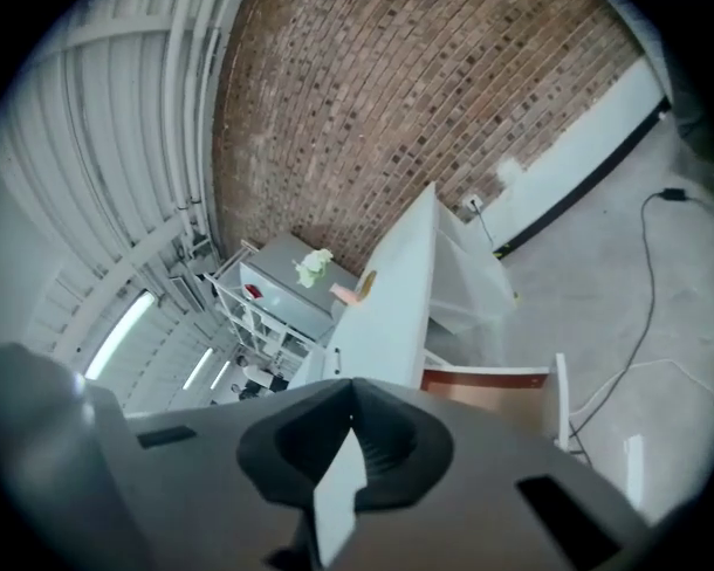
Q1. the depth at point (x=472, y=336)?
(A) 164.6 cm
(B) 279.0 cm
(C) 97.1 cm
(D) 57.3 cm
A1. (C)

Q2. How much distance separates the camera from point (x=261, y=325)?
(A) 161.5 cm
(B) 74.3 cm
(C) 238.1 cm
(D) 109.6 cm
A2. (C)

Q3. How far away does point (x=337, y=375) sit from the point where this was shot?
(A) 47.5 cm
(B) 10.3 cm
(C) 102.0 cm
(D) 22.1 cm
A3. (A)

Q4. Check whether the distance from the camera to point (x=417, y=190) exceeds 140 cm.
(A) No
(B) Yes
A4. (A)

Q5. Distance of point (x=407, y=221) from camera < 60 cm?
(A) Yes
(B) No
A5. (B)

